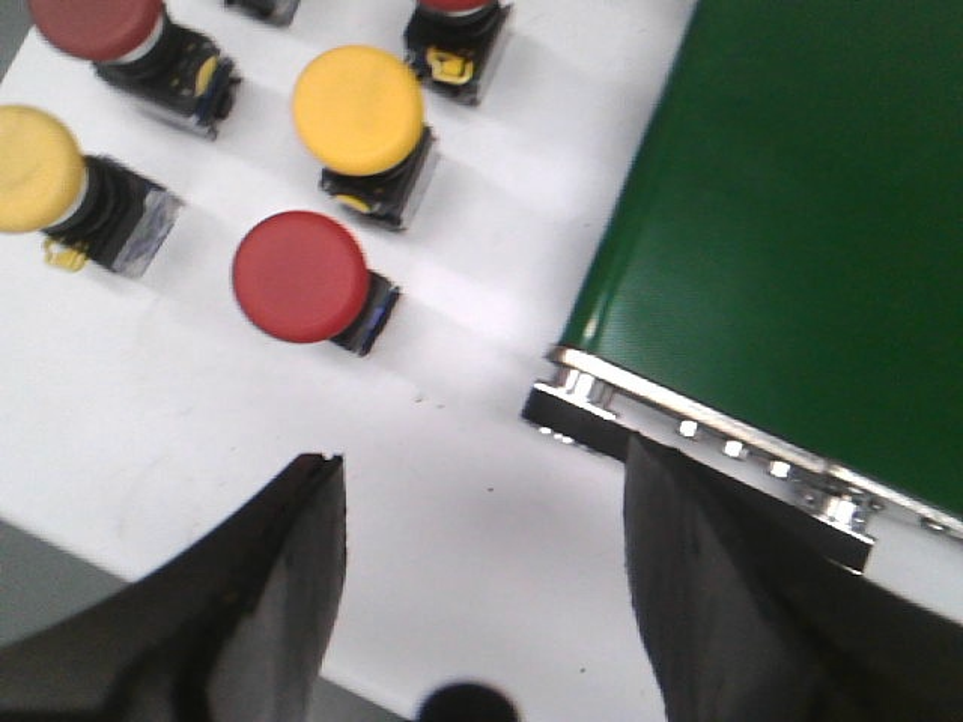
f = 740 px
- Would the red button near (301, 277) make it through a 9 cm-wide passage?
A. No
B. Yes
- B. Yes
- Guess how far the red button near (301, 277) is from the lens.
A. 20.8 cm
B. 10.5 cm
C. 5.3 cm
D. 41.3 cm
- A. 20.8 cm
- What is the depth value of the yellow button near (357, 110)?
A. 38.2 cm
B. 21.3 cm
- B. 21.3 cm
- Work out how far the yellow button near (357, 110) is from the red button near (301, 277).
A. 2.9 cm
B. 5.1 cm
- B. 5.1 cm
